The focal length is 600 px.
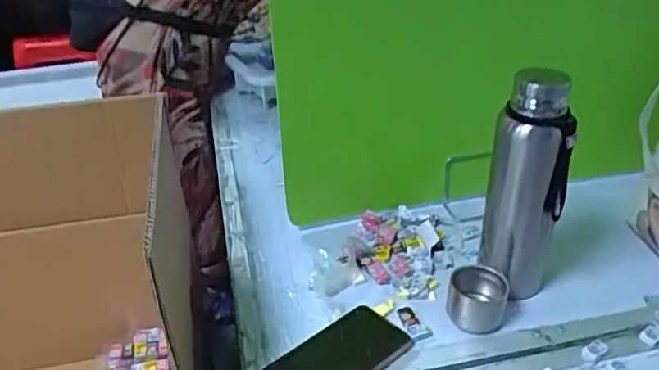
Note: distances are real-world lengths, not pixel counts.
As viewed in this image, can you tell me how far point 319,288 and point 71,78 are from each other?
113.6 centimetres

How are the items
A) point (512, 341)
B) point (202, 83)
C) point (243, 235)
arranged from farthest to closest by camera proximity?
1. point (202, 83)
2. point (243, 235)
3. point (512, 341)

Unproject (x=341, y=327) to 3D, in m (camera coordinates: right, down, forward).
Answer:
(0.013, 0.155, 0.651)

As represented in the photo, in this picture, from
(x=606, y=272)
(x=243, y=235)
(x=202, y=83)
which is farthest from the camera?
(x=202, y=83)

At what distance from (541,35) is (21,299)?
31.90 inches

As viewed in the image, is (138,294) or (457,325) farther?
(138,294)

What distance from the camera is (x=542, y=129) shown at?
593 mm

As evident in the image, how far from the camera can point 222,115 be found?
1.141 metres

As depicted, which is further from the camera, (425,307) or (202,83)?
(202,83)

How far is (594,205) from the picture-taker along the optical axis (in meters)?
0.830

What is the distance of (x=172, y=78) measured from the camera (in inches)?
42.15

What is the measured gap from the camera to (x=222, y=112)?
113.2cm

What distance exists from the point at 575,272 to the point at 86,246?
2.109 ft

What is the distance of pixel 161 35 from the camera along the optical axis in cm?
102.8

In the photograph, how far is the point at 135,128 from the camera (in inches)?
26.85

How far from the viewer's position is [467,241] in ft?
2.564

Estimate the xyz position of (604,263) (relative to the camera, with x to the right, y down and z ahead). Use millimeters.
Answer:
(342, 97, 740)

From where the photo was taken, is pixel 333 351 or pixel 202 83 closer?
pixel 333 351

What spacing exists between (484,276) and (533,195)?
108mm

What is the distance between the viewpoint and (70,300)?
0.874 metres

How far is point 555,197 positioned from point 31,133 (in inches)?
22.22

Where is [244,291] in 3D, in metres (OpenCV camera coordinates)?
(-0.103, 0.130, 0.722)

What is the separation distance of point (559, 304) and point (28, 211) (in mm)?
655
